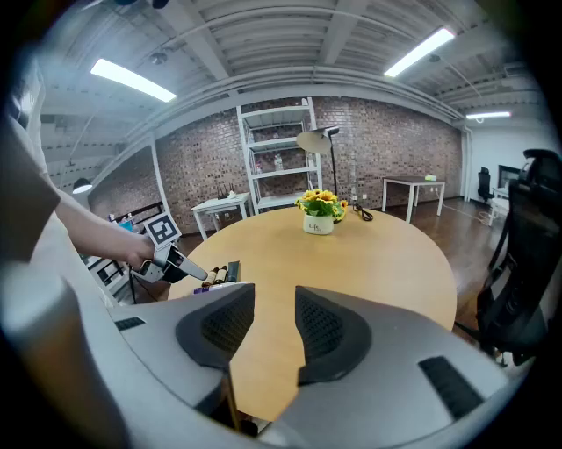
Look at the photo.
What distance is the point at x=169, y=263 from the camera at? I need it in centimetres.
26.0 centimetres

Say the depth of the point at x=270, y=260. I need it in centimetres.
42.6 centimetres

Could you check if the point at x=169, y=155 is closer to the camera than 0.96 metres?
No

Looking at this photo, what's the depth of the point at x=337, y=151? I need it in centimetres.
219.7 centimetres

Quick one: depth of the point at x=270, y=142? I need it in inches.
63.1 inches

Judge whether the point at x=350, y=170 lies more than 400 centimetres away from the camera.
No

